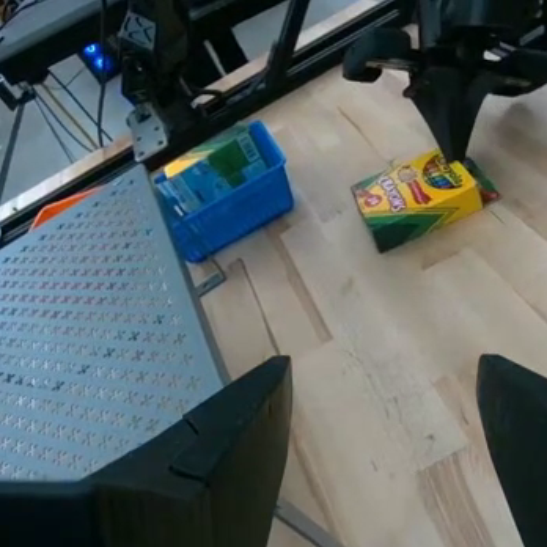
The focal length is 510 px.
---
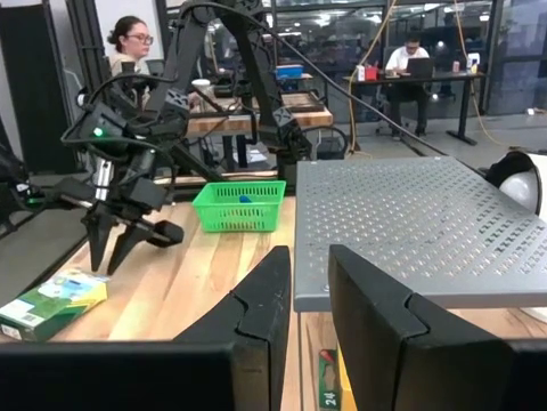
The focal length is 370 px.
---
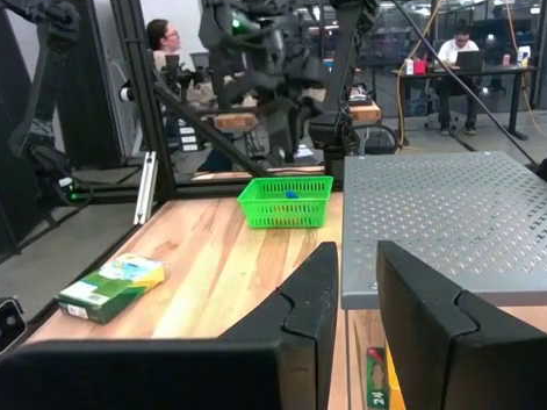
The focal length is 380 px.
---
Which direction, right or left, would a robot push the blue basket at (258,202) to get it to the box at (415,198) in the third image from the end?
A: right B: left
A: right
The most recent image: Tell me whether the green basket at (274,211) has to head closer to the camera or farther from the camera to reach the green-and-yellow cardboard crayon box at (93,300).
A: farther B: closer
B: closer
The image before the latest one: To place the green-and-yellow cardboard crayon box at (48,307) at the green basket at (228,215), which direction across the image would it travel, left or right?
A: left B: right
B: right
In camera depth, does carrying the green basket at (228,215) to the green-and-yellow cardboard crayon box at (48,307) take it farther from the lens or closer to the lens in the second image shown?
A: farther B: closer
B: closer
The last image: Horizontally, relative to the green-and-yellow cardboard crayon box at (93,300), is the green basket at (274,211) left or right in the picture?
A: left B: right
B: right
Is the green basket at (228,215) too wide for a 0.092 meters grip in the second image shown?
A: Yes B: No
A: Yes
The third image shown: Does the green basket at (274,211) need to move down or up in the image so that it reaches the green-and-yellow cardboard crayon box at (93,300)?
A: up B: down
B: down
